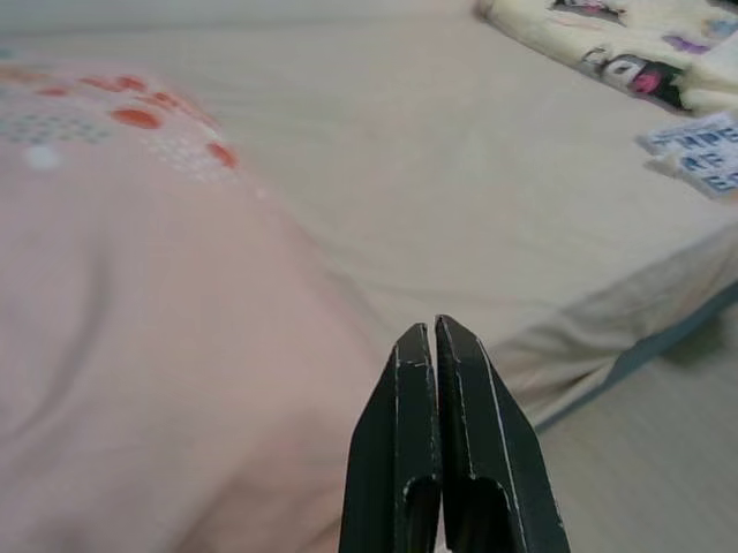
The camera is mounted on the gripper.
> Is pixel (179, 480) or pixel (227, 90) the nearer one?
Pixel (179, 480)
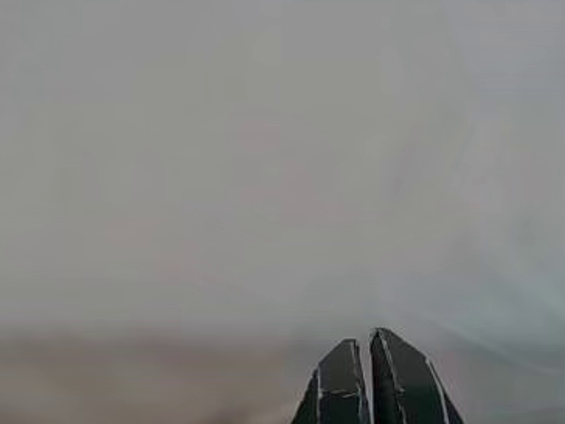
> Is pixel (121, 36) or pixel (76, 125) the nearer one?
Pixel (76, 125)
